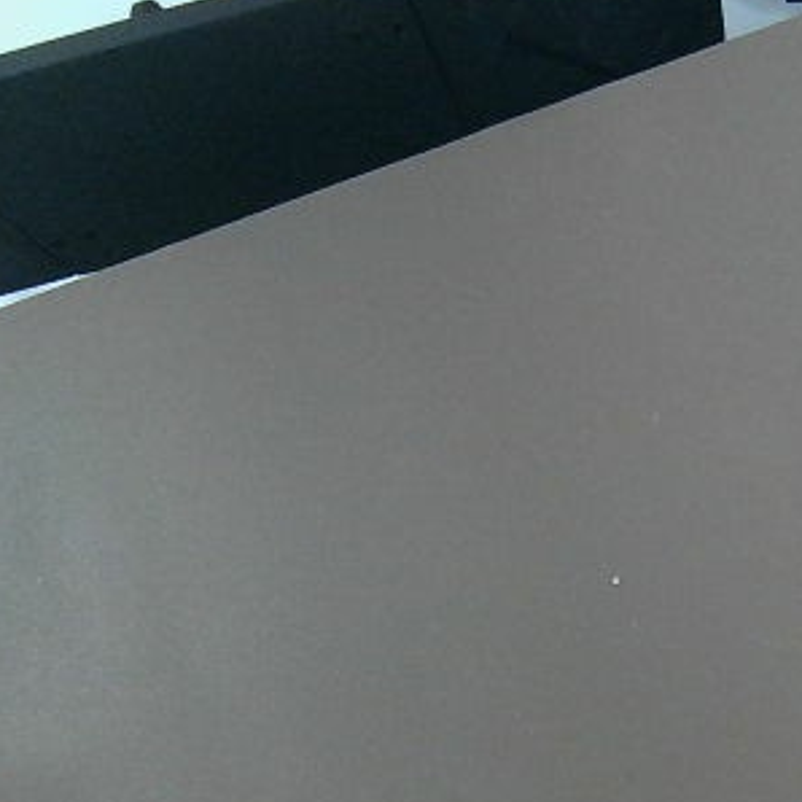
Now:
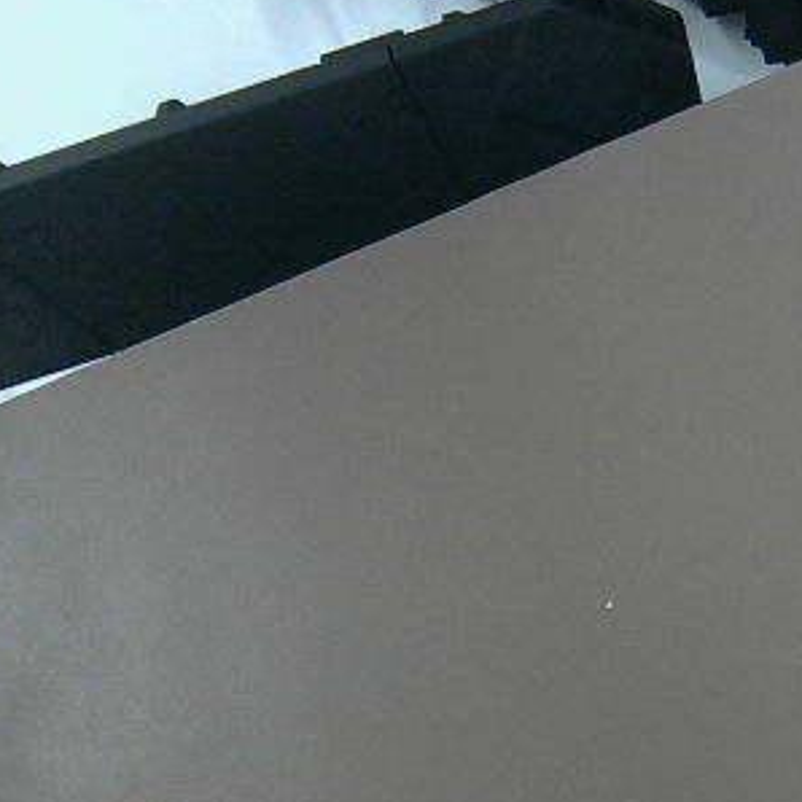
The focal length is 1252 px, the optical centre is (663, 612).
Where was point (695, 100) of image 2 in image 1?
[718, 38]
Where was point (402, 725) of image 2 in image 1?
[387, 700]
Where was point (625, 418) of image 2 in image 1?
[637, 379]
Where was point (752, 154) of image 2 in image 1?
[781, 99]
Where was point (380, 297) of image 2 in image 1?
[372, 233]
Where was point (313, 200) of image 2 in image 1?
[299, 121]
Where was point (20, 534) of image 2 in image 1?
out of view
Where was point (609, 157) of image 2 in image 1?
[626, 93]
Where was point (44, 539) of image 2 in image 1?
out of view
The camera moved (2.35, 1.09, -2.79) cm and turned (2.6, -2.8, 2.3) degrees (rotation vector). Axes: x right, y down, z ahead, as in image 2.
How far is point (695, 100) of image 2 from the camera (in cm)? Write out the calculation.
Match in image 1: (718, 38)
Lens distortion: small
Corrected for the turn = (718, 38) rotated by (-2.6, 2.8, -2.3) degrees = (756, 101)
Shift in x = 756 - 695 = 61 px
Pixels from centre = 756 - 663 = 93 px
Depth = (focal length · move right - pixels from centre · move ahead) / shift = (1252 · 2.35 - 93 · (-2.79)) / 61 = (2942.2 - (-259.47)) / 61 = 3201.67 / 61 = 52.5 cm
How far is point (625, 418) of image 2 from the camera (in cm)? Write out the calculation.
Match in image 1: (637, 379)
Lens distortion: small
Corrected for the turn = (637, 379) rotated by (-2.6, 2.8, -2.3) degrees = (690, 437)
Shift in x = 690 - 625 = 65 px
Pixels from centre = 690 - 663 = 27 px
Depth = (focal length · move right - pixels from centre · move ahead) / shift = (1252 · 2.35 - 27 · (-2.79)) / 65 = (2942.2 - (-75.33)) / 65 = 3017.53 / 65 = 46.4 cm
